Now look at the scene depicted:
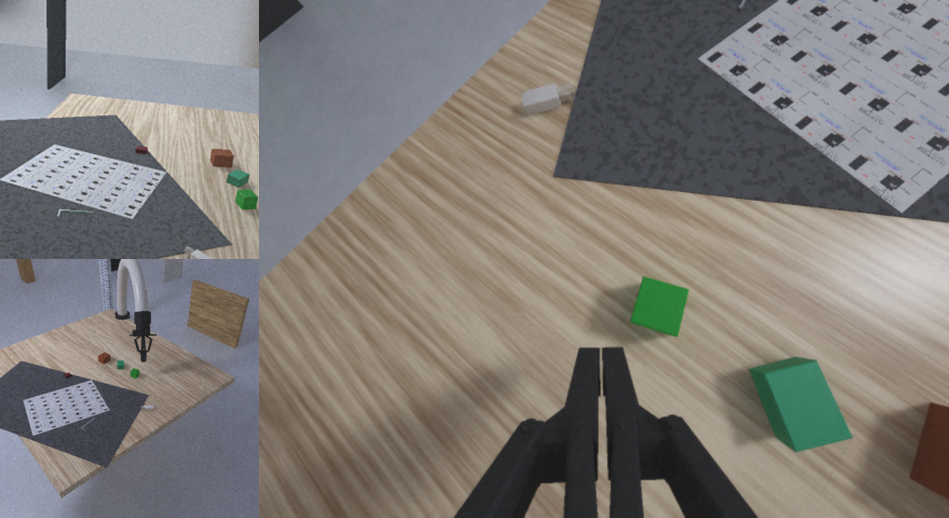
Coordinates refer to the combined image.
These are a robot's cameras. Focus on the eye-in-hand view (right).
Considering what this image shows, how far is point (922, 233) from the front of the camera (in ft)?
0.60

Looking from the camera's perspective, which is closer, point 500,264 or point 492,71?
point 500,264

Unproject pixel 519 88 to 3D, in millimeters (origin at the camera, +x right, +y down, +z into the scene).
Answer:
(-86, -174, 258)

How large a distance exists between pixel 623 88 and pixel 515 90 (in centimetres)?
11.0

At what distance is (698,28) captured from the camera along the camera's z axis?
0.827 ft

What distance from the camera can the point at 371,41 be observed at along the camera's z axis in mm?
1248

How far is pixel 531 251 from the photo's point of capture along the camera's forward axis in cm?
21.0

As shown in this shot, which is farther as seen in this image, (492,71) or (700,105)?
(492,71)

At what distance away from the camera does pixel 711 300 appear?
7.26 inches

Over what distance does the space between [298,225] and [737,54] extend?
5.002 feet

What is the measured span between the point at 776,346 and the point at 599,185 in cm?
17.8

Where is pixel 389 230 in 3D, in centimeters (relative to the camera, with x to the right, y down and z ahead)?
(-19.4, -2.6, 22.9)

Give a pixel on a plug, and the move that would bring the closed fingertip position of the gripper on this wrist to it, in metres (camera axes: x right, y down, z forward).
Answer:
(546,98), offset (-0.051, -0.198, 0.109)

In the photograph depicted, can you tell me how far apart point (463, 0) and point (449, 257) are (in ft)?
5.71

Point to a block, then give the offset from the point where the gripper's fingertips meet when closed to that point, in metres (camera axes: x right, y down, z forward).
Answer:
(659, 306), offset (0.036, -0.020, 0.035)

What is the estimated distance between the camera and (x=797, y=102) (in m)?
0.22

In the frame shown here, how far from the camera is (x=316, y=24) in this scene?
4.363 feet

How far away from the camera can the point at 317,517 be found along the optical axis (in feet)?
0.57

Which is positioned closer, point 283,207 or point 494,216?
point 494,216
